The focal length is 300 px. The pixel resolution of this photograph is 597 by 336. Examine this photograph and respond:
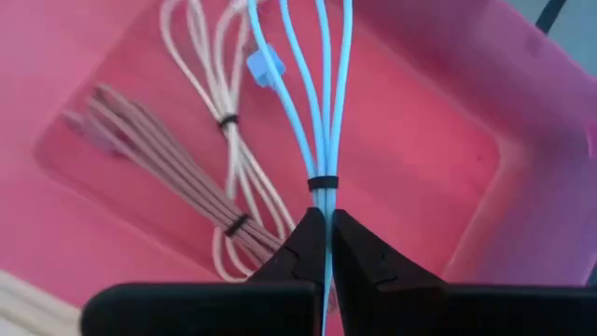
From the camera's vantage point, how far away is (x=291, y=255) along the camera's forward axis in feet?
0.23

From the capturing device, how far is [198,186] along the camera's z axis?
0.15 meters

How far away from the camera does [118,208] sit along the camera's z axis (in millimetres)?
160

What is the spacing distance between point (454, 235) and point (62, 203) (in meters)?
0.23

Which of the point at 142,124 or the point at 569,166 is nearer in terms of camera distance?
the point at 142,124

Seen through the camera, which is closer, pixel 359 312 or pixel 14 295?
pixel 359 312

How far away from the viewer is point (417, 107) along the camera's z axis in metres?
0.20

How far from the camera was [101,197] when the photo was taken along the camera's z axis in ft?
0.52

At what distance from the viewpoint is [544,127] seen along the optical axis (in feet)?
0.61

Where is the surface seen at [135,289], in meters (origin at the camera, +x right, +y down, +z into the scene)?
(-0.019, 0.014, 0.035)

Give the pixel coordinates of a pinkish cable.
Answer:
(154, 140)

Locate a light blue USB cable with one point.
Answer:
(326,112)

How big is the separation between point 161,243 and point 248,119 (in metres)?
0.08

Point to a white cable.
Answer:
(228, 122)

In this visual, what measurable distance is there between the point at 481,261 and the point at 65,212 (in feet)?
0.80

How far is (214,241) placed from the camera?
0.17 m

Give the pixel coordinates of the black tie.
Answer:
(323, 183)

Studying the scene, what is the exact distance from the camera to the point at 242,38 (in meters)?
0.17

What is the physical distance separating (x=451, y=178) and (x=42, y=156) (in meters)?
0.23

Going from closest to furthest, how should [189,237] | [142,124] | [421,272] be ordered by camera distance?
1. [421,272]
2. [142,124]
3. [189,237]

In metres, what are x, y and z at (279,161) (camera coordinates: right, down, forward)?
(-0.012, -0.005, 0.177)
